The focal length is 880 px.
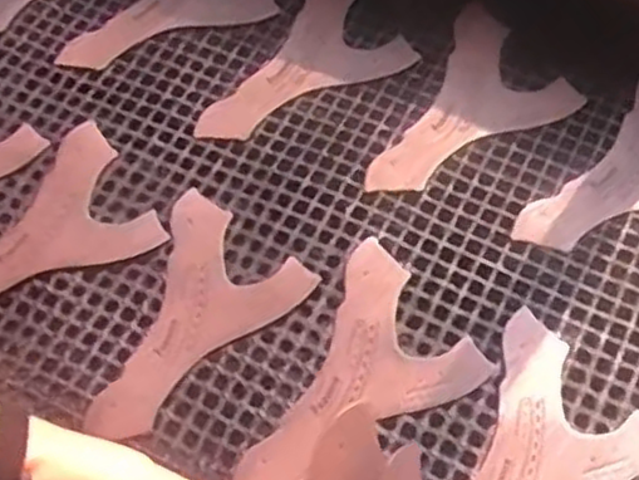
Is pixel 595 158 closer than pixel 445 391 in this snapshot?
No

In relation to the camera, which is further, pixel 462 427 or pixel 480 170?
pixel 480 170

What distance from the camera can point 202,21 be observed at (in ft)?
2.951

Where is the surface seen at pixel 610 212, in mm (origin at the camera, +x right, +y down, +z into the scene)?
(259, -24, 770)

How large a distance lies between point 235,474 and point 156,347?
0.429 ft

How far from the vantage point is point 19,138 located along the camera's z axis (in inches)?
33.19

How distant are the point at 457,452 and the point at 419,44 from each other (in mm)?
408

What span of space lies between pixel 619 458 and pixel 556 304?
135 mm

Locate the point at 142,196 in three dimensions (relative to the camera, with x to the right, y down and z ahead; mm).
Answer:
(-161, -39, 811)

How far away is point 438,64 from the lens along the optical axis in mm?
858

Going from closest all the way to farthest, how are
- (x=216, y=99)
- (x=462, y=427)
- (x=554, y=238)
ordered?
1. (x=462, y=427)
2. (x=554, y=238)
3. (x=216, y=99)

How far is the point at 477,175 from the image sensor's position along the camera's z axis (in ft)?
2.601

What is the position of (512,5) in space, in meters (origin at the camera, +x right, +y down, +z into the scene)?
(0.195, -0.236, 0.884)

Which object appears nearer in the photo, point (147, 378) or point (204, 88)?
point (147, 378)

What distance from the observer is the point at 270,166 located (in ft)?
2.674

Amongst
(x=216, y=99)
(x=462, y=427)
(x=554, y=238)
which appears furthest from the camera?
(x=216, y=99)

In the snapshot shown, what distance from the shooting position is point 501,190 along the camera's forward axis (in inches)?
30.83

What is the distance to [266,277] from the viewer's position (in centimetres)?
75.7

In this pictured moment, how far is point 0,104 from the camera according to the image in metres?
0.870

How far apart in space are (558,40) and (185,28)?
0.371 metres

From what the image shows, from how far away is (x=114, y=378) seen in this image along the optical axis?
2.394 feet

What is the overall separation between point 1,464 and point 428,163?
1.487 ft

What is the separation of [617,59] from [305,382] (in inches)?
17.15
